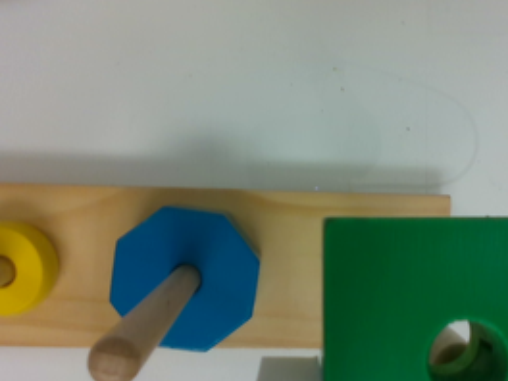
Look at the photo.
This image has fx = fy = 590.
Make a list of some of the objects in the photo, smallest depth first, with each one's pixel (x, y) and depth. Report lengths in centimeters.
blue octagonal block: [172, 237]; 28.4 cm
yellow round block: [33, 256]; 29.3 cm
wooden peg board: [83, 226]; 31.2 cm

